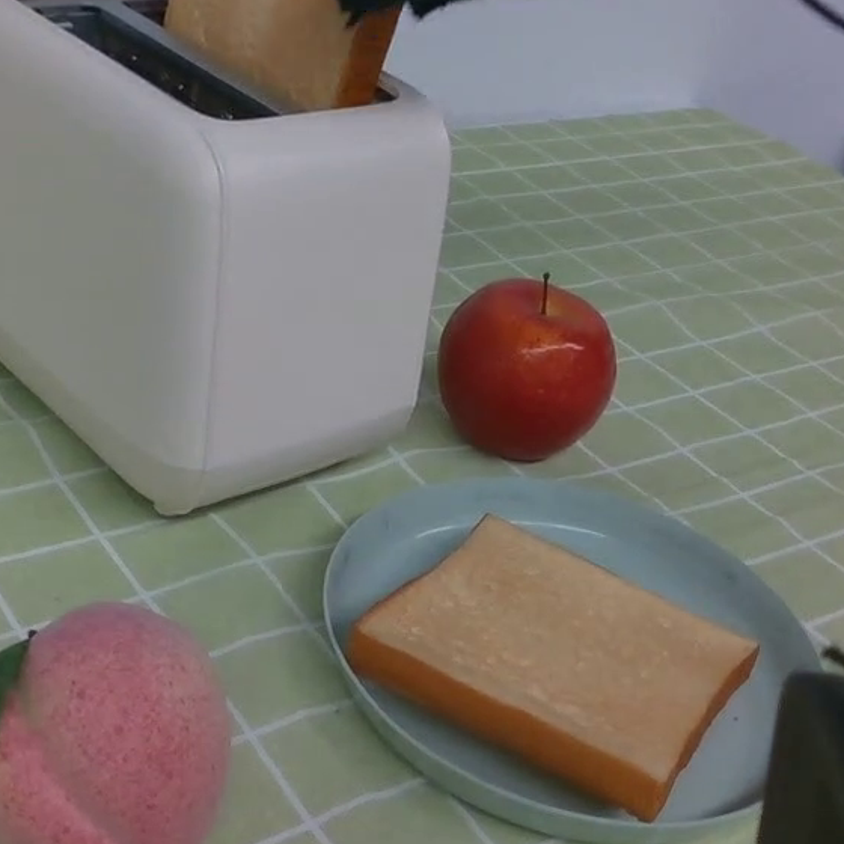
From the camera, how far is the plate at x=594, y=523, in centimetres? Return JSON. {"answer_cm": 56.7}
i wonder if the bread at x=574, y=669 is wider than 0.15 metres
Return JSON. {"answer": false}
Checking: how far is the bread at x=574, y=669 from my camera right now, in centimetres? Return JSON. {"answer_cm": 44.8}
